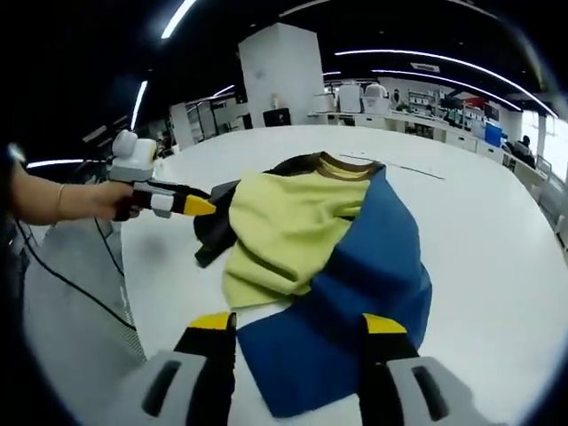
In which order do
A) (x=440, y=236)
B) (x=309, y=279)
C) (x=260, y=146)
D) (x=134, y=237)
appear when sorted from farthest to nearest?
(x=260, y=146), (x=134, y=237), (x=440, y=236), (x=309, y=279)

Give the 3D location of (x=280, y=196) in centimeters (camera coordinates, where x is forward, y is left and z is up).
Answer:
(28.3, 2.1, 5.0)

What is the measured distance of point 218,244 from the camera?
227mm

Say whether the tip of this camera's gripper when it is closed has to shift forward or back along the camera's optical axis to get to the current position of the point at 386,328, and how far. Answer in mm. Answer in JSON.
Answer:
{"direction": "back", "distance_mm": 45}

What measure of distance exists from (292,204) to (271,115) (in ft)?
8.760

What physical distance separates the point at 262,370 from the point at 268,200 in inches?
8.53

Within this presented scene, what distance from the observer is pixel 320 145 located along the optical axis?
1.969 feet

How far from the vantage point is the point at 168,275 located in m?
0.202

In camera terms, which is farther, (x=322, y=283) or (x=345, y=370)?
(x=322, y=283)

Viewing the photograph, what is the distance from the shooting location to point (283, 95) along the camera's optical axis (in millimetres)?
2214

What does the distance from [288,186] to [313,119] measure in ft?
9.155

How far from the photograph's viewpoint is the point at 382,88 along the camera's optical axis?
2895 mm

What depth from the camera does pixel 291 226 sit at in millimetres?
220

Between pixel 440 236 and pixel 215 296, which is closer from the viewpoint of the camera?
pixel 215 296

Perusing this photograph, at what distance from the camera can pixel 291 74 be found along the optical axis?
2010 millimetres

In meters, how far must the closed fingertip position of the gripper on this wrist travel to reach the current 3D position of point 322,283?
0.026

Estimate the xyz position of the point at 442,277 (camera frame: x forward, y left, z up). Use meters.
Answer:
(0.148, -0.158, -0.051)

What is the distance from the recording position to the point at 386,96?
3.060 meters

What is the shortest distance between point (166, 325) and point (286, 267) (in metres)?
0.144

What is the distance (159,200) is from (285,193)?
0.615ft

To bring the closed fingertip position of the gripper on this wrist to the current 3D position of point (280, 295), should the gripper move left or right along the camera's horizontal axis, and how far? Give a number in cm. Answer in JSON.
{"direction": "left", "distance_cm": 2.4}

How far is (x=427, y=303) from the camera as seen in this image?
128 mm

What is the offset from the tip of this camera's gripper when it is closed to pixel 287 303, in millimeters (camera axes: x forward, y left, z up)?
(31, 16, -11)

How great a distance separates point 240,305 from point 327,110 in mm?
2692

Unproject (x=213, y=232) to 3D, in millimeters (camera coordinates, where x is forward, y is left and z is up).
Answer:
(240, 109, -5)

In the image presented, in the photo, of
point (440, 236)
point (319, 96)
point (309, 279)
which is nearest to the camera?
point (309, 279)

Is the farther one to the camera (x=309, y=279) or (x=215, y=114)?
(x=215, y=114)
